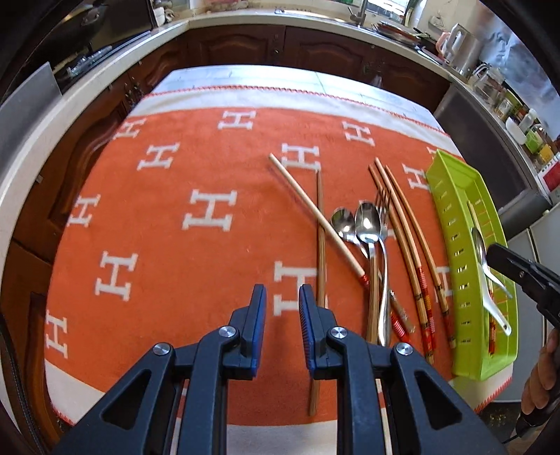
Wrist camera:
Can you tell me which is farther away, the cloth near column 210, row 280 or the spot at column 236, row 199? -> The spot at column 236, row 199 is farther.
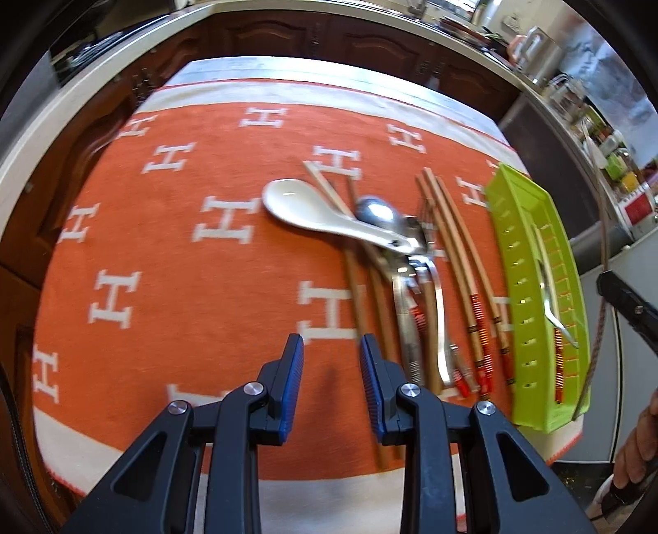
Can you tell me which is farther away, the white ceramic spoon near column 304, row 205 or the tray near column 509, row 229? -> The tray is farther.
